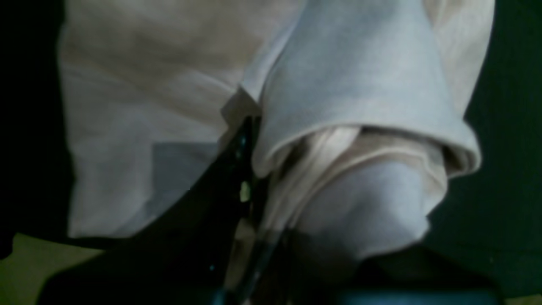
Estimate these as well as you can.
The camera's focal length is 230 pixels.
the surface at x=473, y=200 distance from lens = 7.3in
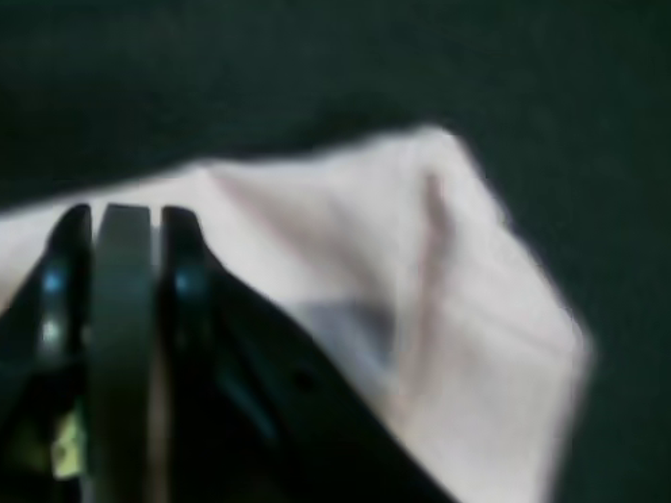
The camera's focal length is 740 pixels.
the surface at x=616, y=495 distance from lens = 6.0in
